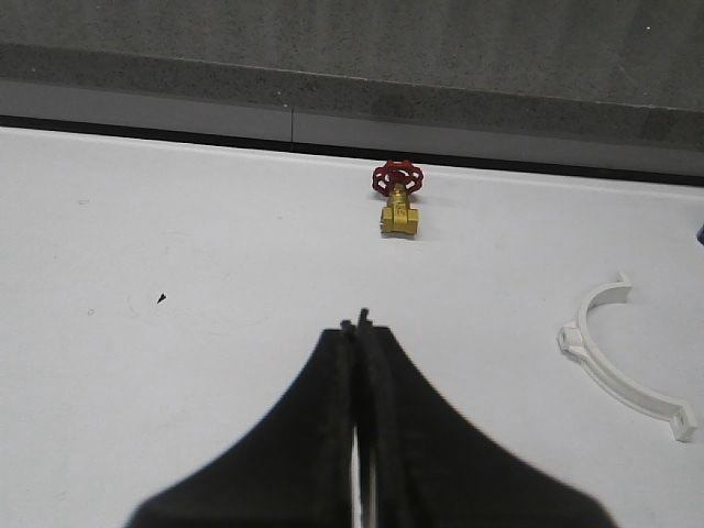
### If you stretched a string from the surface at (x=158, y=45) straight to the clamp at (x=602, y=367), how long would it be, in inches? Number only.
19.9

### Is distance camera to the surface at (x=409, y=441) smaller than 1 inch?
No.

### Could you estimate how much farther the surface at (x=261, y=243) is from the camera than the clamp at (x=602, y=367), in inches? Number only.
3.5

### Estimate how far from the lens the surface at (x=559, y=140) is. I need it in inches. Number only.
23.4

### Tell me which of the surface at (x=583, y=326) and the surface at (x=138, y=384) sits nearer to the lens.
surface at (x=138, y=384)

